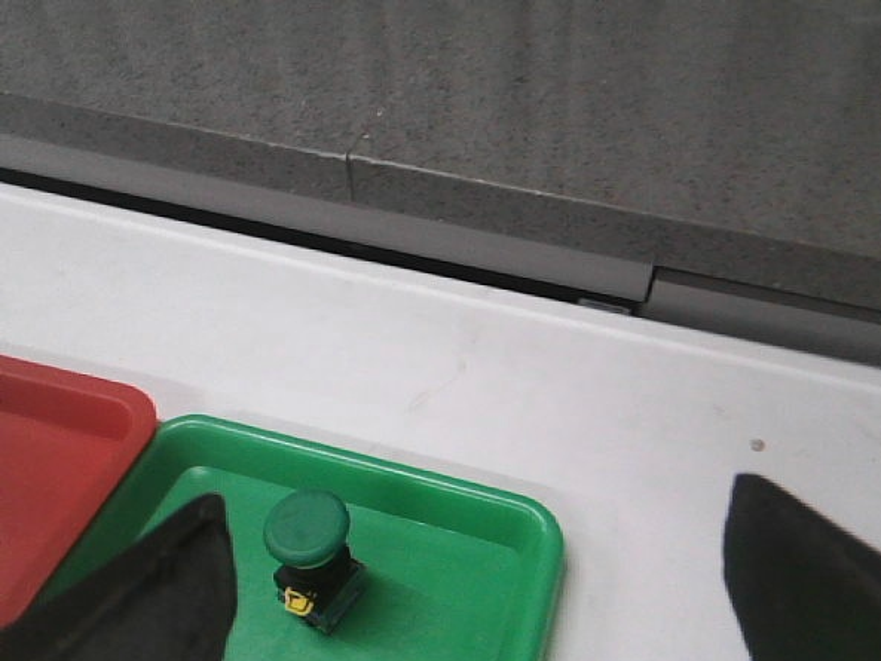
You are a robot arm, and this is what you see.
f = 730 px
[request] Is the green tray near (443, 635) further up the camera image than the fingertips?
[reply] no
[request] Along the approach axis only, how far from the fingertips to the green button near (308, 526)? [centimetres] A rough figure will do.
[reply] 18 centimetres
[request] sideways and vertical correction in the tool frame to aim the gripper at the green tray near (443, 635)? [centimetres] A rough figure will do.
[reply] left 2 centimetres, down 20 centimetres
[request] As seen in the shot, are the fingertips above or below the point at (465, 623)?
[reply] above
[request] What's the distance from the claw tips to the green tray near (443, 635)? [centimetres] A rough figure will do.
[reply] 29 centimetres
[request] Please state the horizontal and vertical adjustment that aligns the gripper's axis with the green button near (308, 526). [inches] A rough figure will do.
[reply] left 3 inches, down 5 inches
